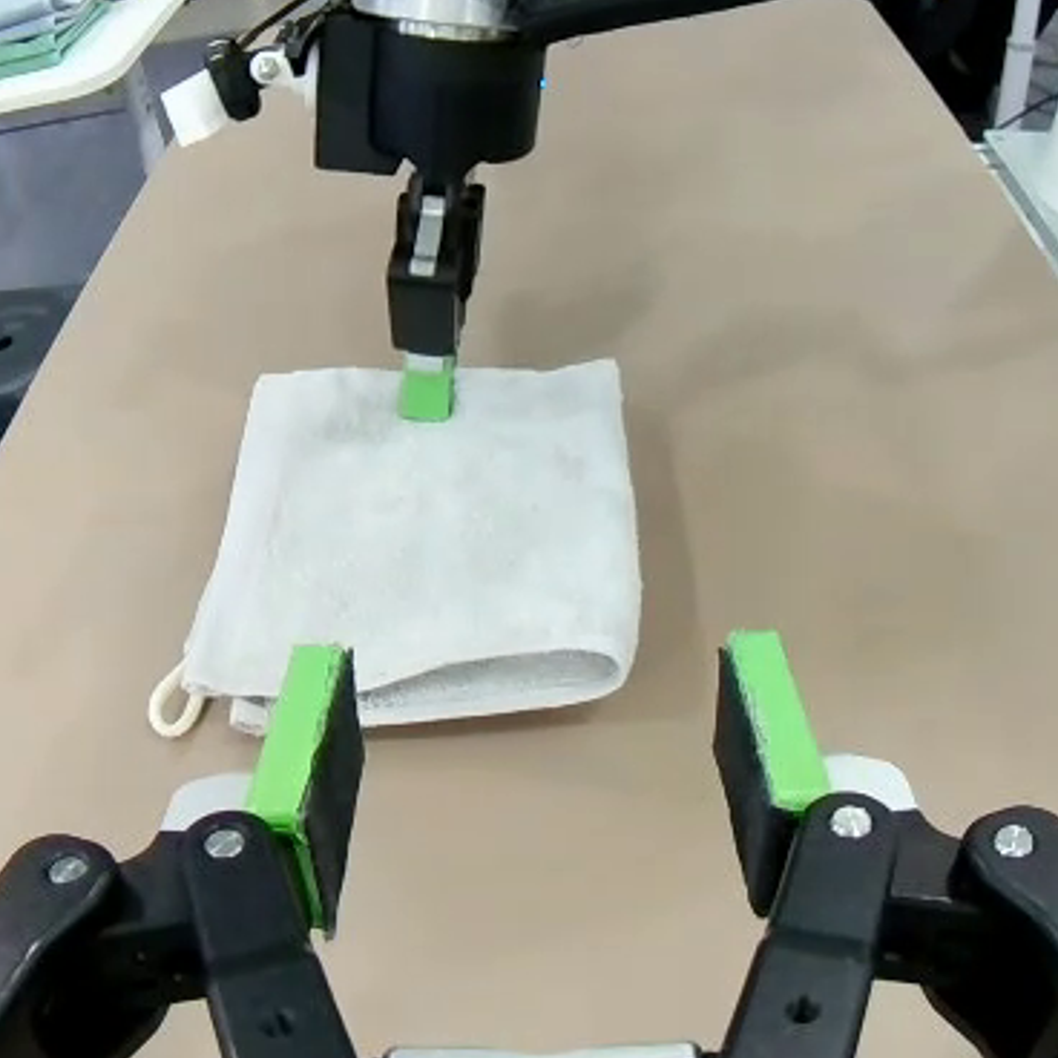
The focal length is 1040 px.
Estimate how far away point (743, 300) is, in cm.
55.7
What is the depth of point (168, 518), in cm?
46.6
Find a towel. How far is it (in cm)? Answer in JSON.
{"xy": [461, 550], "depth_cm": 42.6}
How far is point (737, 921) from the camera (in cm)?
31.1
